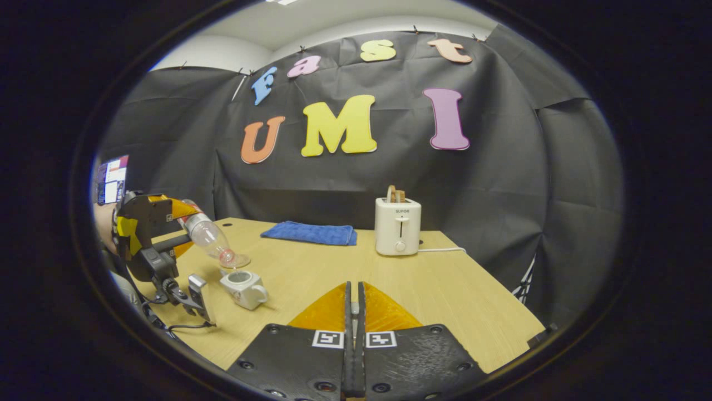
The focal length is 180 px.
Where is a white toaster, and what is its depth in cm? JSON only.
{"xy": [396, 227], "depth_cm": 46.3}
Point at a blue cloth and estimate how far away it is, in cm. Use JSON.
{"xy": [320, 234], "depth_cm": 63.2}
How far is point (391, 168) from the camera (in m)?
0.653
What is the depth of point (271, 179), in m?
0.818
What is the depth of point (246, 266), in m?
0.362
